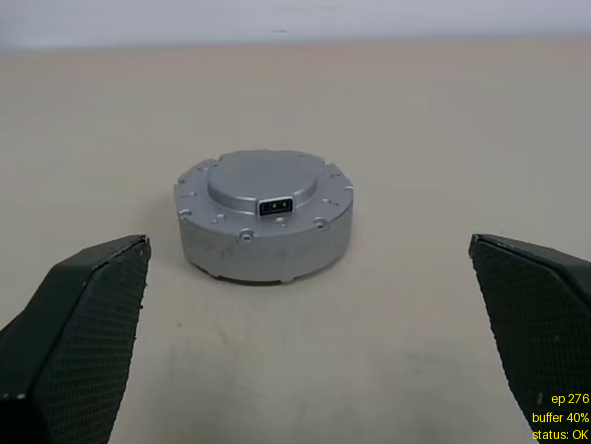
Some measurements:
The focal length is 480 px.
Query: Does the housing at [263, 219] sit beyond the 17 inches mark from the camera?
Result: Nope
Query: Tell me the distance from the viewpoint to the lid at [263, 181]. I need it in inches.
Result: 9 inches
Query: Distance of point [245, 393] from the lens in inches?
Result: 6 inches
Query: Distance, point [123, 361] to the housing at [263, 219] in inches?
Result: 5 inches
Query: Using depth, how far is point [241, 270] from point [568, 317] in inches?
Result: 6 inches
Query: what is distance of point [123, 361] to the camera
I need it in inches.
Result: 3 inches
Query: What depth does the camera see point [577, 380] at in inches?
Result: 3 inches
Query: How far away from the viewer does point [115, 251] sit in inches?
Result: 3 inches
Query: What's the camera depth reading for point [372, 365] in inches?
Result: 7 inches
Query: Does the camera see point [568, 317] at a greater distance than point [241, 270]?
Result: Nope
